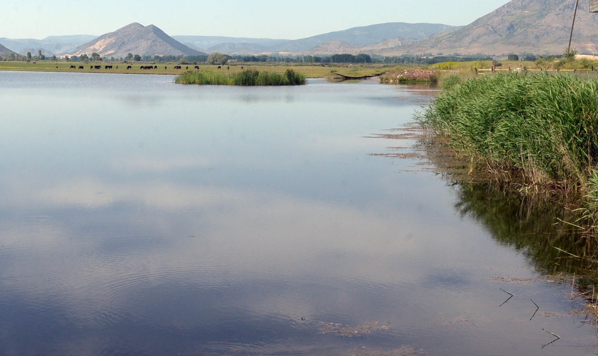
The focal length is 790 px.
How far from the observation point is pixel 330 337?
9.22 meters

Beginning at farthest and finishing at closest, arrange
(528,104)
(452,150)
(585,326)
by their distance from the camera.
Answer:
1. (452,150)
2. (528,104)
3. (585,326)

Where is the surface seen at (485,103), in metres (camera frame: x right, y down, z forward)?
(5.14, -2.10, 23.00)

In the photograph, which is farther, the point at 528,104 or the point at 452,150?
the point at 452,150

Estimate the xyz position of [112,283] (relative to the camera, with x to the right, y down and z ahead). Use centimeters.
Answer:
(-264, 151, 1094)

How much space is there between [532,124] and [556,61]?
5457 centimetres

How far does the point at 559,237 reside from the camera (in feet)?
50.9

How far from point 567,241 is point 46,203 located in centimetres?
1067

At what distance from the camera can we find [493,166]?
22.8m

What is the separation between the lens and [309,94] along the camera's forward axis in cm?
6665

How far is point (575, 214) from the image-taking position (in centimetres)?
1707

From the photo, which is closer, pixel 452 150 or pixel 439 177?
pixel 439 177

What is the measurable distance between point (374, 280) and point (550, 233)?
5.45 metres

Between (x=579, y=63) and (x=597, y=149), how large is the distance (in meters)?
51.2

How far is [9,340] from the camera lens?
854 centimetres

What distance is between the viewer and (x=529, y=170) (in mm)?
20171

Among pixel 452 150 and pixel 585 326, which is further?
pixel 452 150

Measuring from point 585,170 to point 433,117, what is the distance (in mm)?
14863

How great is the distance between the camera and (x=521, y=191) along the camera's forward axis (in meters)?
19.8

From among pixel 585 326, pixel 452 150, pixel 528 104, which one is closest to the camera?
pixel 585 326

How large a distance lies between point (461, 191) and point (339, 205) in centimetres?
391

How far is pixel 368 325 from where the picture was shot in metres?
9.77

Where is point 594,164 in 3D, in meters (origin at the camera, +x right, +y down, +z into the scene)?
(6.28, -0.29, 17.99)
